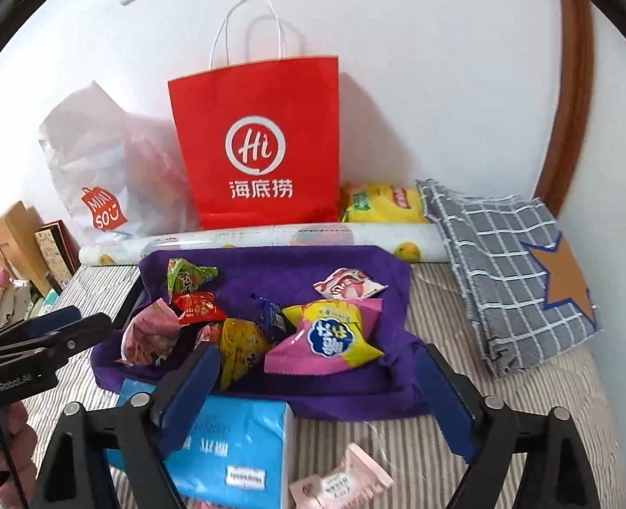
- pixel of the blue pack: (233, 454)
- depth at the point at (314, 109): 29.6 centimetres
